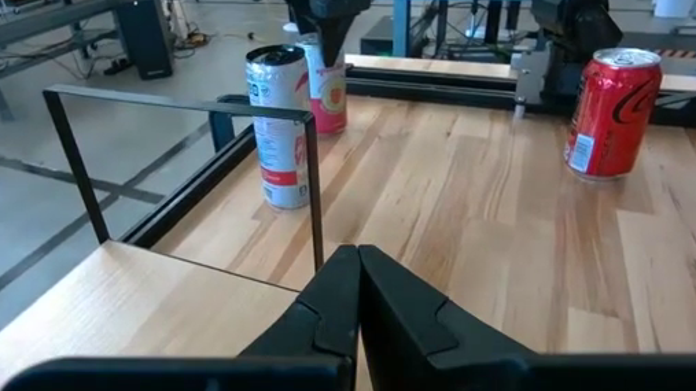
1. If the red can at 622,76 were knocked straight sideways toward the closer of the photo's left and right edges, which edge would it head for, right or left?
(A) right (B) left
(A)
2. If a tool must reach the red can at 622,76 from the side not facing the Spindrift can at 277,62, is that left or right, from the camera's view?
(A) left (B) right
(B)
